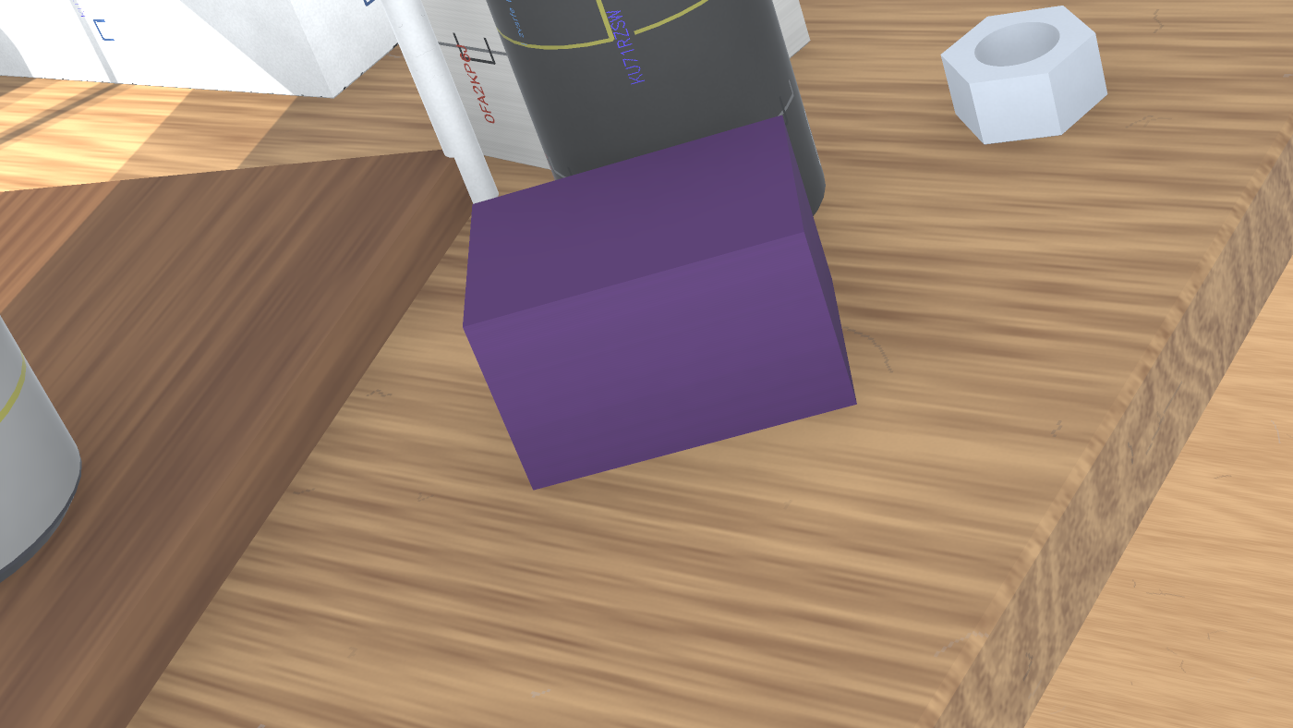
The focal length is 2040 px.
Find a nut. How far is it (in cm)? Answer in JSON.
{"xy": [1024, 75], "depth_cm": 47.0}
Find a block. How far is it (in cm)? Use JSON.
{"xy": [655, 305], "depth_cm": 40.2}
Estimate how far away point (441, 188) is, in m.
0.520
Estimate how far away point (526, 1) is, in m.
0.428
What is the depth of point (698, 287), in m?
0.400
